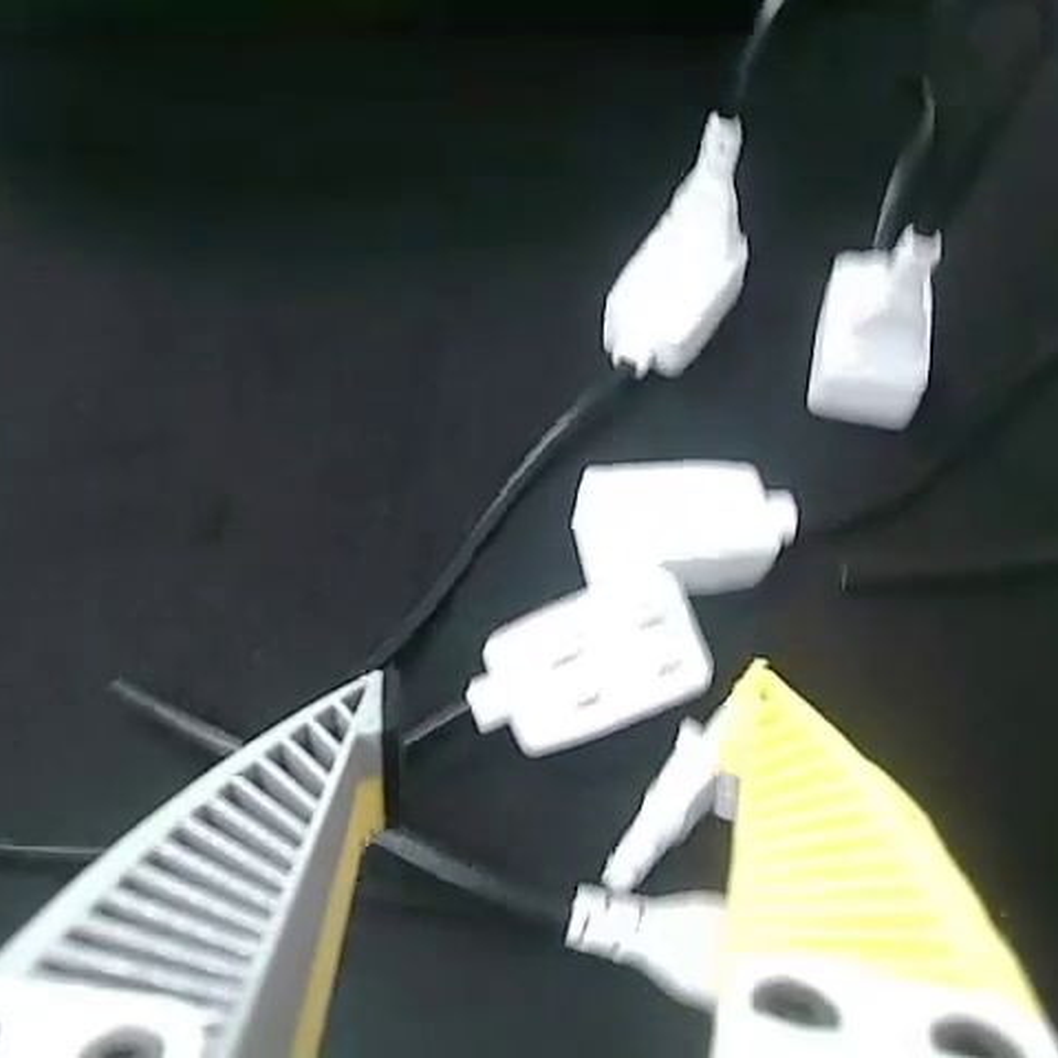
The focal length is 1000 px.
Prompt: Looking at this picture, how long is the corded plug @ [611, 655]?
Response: 5.7cm

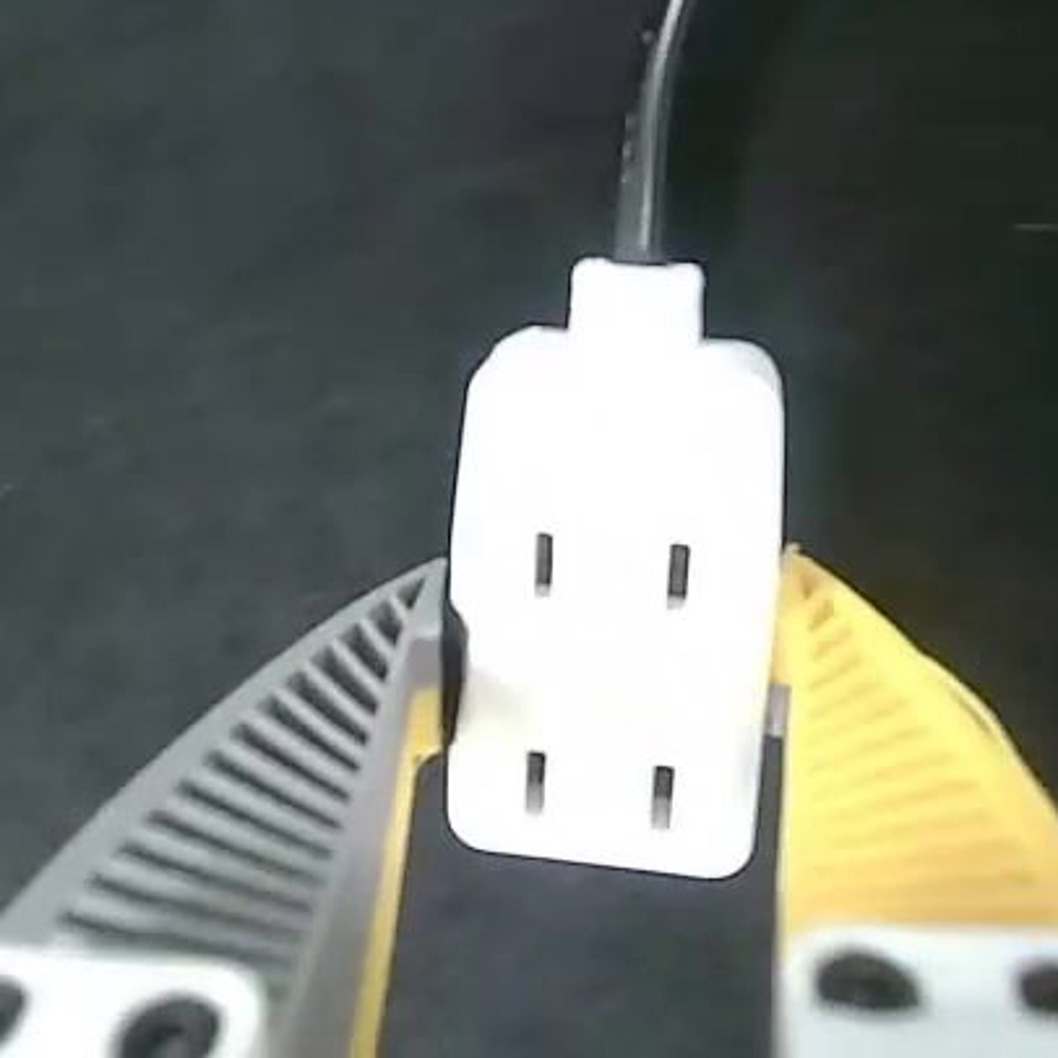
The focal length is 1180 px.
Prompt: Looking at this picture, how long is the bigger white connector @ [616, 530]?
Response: 5.3cm

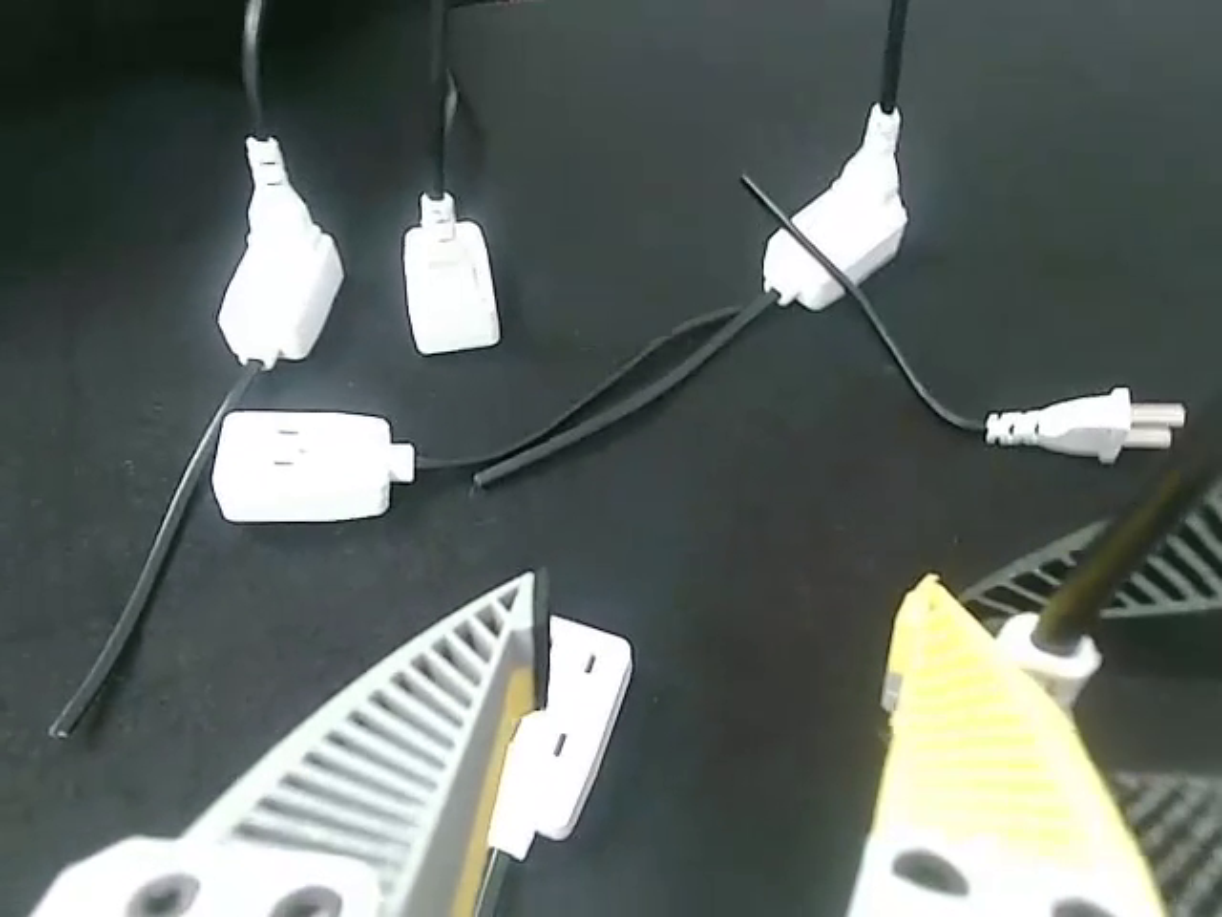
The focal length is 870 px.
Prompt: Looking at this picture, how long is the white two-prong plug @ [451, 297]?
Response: 5.1cm

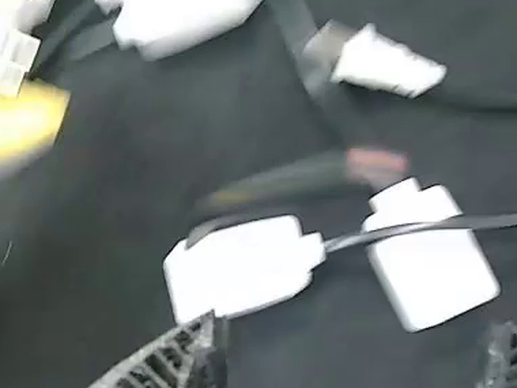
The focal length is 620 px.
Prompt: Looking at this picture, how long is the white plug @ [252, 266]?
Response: 6.4cm

